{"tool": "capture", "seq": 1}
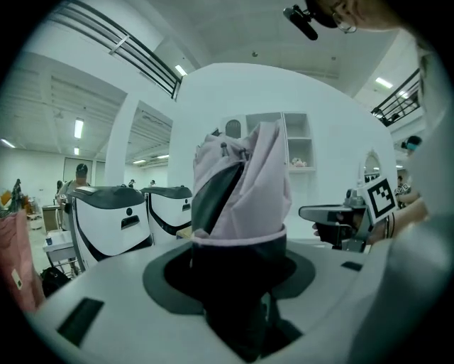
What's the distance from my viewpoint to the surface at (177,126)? 176 cm.
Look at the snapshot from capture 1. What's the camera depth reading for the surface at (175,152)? 174 cm.
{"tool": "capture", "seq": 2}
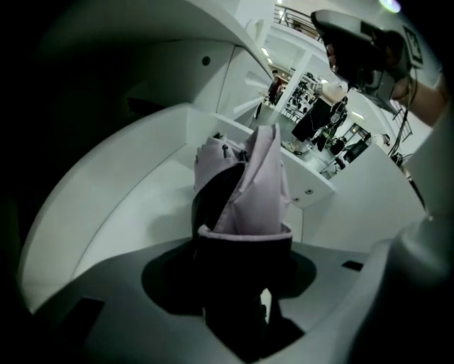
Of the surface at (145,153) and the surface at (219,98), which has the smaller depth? The surface at (145,153).
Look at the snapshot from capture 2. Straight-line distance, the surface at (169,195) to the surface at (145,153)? 7 cm.
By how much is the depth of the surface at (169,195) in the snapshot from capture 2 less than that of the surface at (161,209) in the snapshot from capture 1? 82 cm.
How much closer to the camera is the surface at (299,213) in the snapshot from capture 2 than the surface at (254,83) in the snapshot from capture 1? 104 cm.
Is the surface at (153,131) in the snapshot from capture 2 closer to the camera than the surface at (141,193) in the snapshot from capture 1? Yes.
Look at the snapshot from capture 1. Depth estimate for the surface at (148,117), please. 177 cm.
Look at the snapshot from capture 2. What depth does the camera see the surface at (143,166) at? 13 cm.
